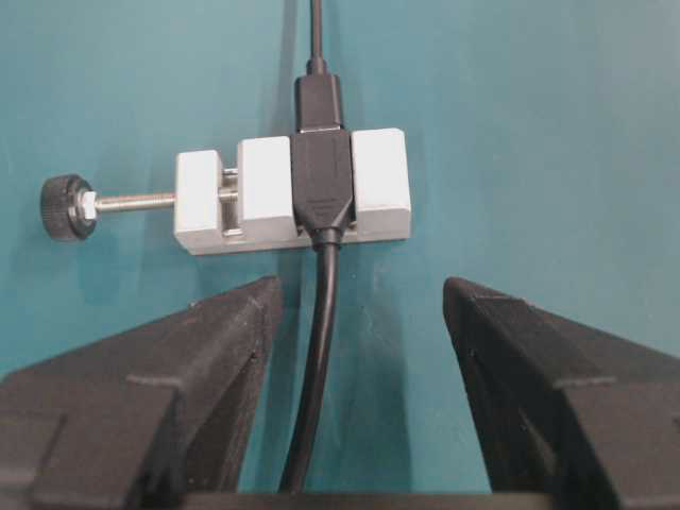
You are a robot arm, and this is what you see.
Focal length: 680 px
The female connector at <320, 186> is at a depth of 183 mm.
The spot at <247, 73> is at a depth of 226 mm.
The spot at <516, 454> is at a depth of 123 mm.
The spot at <119, 69> is at a depth of 231 mm.
The spot at <150, 302> is at a depth of 199 mm.
The spot at <641, 57> is at a depth of 216 mm.
The vector from the spot at <516, 454> to the female connector at <320, 186> has a length of 89 mm.
